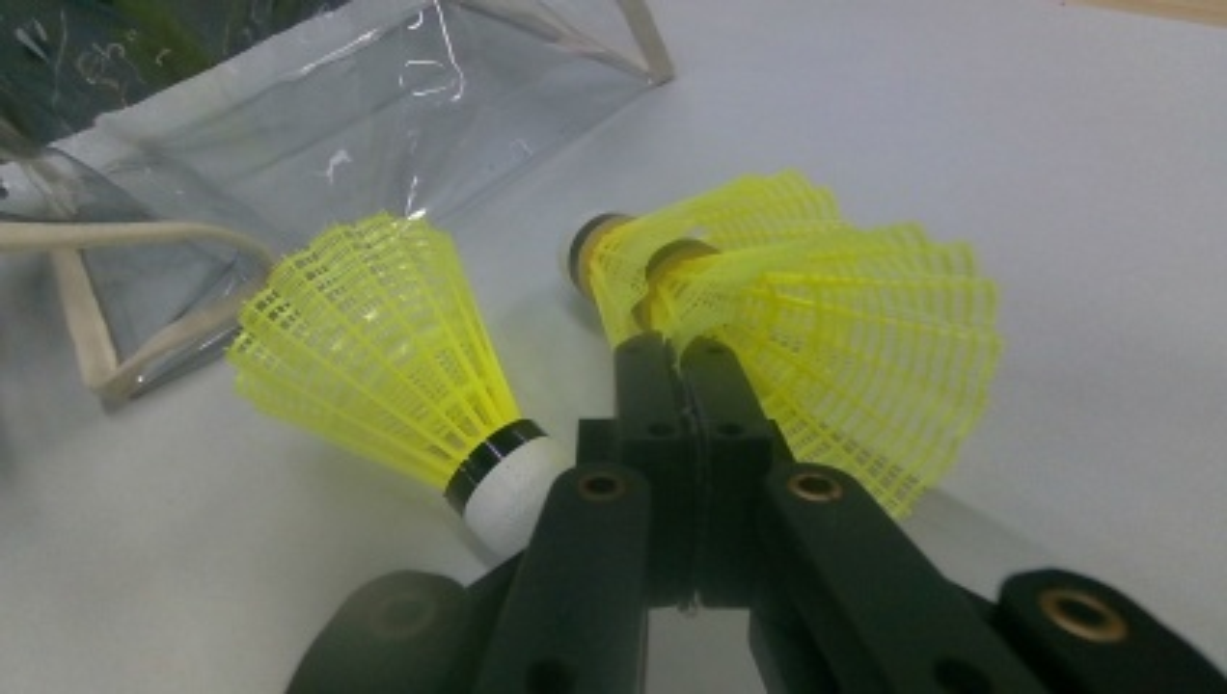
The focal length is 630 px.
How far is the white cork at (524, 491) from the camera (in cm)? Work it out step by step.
Real size ≈ 2.5 cm
Edge pixels: (481, 535), (565, 451)
Size in the image = √((565 - 481)² + (535 - 451)²) = 119 px
Depth = focal length × real size / size in the image = 630 × 2.5 / 119 = 13.2 cm
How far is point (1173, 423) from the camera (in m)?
0.13
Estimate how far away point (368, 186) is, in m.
0.26
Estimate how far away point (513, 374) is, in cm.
18.0
